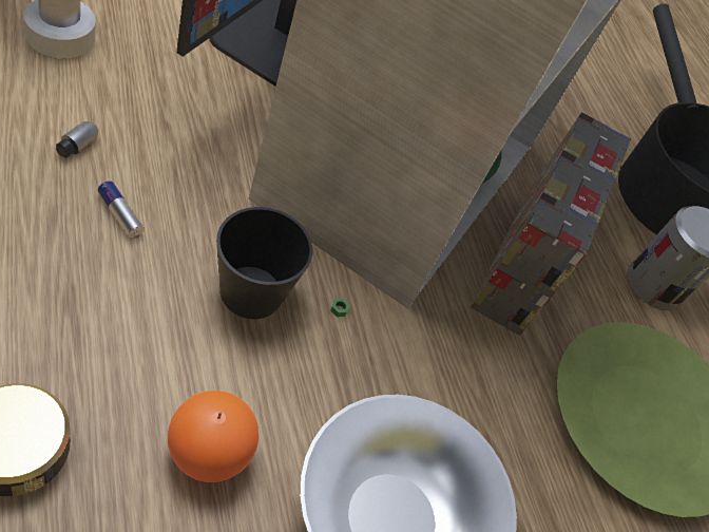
depth reading for pixel (693, 222): 88.6 cm
camera range to the can at (682, 258): 88.1 cm
3D distance between pixel (628, 150) and the can at (682, 258): 27.6 cm
the box at (553, 225) to the cup at (260, 258) straight line: 28.9 cm
